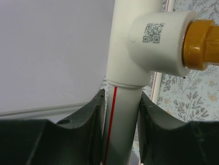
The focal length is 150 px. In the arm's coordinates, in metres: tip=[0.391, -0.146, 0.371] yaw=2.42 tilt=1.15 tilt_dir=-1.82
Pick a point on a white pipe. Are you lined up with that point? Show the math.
White pipe: at (118, 131)
Where the gripper would land if lowered straight down: (215, 89)
Offset right in the picture ≈ 0.025 m (measured in the arm's xy plane; from this camera angle, the point appears left of the landing spot)
Offset up in the picture ≈ -0.026 m
Picture right, in the arm's axes = (cos(yaw), sin(yaw)) = (cos(2.42), sin(2.42)) = (-0.751, 0.661)
Picture up, in the arm's axes = (-sin(yaw), cos(yaw)) = (-0.661, -0.751)
Move = offset right × picture right + offset up × picture up = 0.025 × (-0.751, 0.661) + (-0.026) × (-0.661, -0.751) = (-0.002, 0.036) m
Target = tip + move = (0.391, -0.146) + (-0.002, 0.036) = (0.389, -0.110) m
Distance to move = √((-0.002)² + 0.036²) = 0.036 m
Lined up (within 0.02 m)? 0.036 ≥ 0.02, so no
